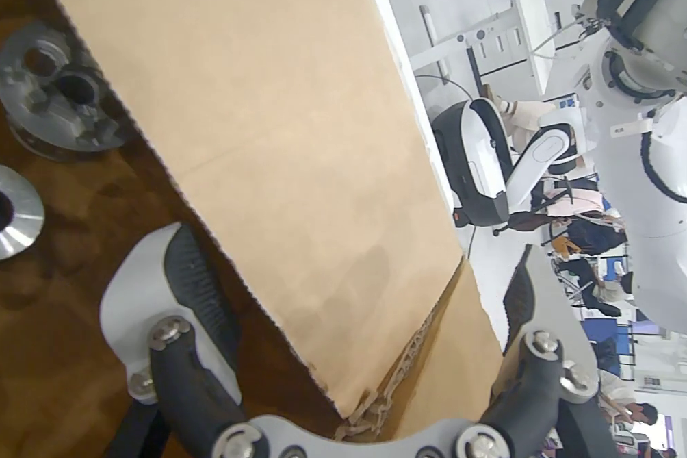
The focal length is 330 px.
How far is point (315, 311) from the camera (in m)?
0.12
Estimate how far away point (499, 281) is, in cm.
284.3
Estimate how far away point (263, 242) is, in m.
0.10
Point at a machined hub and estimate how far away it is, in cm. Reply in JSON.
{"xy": [55, 99], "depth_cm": 13.2}
